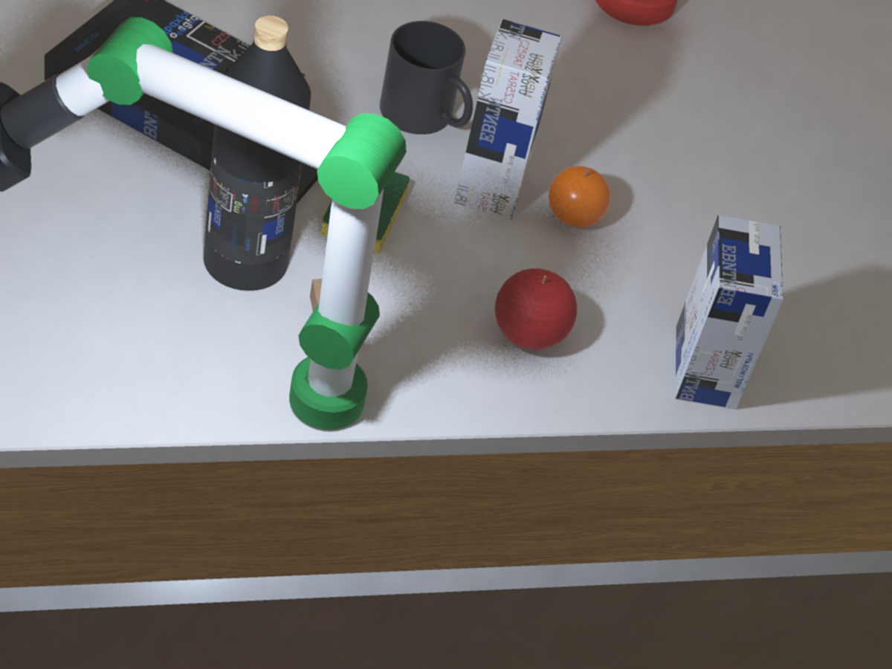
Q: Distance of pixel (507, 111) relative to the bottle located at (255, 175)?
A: Somewhere around 29 cm.
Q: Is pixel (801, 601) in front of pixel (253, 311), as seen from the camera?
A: Yes.
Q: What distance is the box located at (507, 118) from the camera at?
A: Close to 193 cm.
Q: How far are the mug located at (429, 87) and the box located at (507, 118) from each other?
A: Just about 15 cm.
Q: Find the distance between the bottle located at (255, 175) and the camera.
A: The depth is 179 cm.
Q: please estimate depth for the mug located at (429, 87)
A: About 205 cm from the camera.
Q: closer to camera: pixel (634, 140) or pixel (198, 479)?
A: Pretty sure it's pixel (634, 140).
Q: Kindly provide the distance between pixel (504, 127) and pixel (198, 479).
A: Approximately 104 cm.
